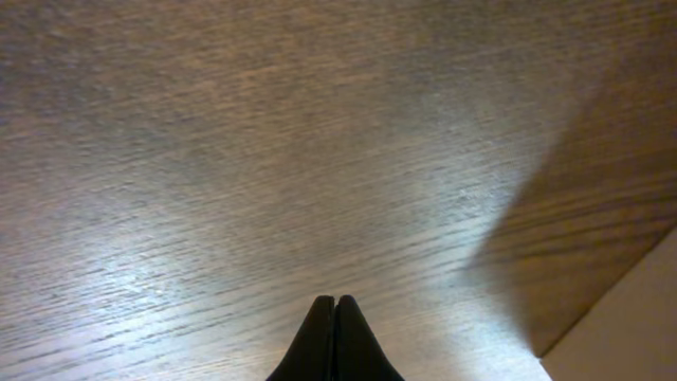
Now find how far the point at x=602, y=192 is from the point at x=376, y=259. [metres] around 0.102 metres
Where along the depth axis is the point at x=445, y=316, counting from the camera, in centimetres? around 17.3 centimetres
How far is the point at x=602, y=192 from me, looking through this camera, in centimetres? around 14.7 centimetres
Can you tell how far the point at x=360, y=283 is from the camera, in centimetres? around 15.3 centimetres
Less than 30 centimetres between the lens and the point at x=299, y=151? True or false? true
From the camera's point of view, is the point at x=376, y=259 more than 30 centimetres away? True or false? false
